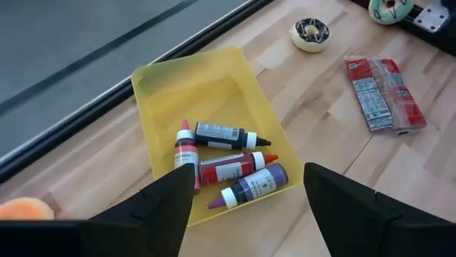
The span of the chocolate donut at pixel x=309, y=31 from edge to edge is 79 mm.
Of the chocolate donut at pixel x=309, y=31 and the small food-colour bottle at pixel x=230, y=167, the more remote from the camera is the chocolate donut.
The estimated width of the small food-colour bottle at pixel x=230, y=167 is 32 mm.
The small food-colour bottle at pixel x=230, y=167 lies at a distance from the chocolate donut at pixel x=309, y=31 of about 343 mm.
The white cap at pixel x=229, y=196 lies at roughly 316 mm from the camera.
The longest measurement of the small food-colour bottle at pixel x=230, y=167 is around 122 mm.
